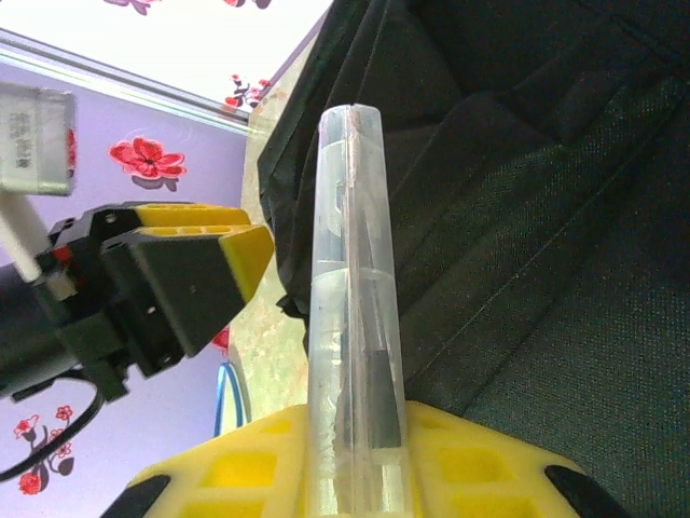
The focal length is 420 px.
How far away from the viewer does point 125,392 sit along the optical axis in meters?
0.180

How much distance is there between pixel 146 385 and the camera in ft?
2.151

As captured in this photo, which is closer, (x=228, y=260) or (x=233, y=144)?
(x=228, y=260)

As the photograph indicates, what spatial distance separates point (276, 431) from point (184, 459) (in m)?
0.017

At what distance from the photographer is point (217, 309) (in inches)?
7.50

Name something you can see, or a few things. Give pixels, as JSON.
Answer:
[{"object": "clear case", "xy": [350, 271]}]

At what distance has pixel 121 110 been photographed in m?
0.698

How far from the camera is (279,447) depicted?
0.236 feet

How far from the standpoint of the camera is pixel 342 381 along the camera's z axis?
0.078 m

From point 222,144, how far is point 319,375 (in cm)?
77.9

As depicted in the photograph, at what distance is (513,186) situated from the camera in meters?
0.179

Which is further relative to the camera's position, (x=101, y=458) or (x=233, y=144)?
(x=233, y=144)

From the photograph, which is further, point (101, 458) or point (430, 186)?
point (101, 458)

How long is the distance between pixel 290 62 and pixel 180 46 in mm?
169

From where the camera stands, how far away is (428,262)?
8.39 inches

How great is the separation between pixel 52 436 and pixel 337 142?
68.7cm

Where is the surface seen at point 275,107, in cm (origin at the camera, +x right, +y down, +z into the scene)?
(-10.8, -22.7, 62.5)

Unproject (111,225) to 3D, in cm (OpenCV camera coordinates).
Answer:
(-12.3, -1.8, 21.7)
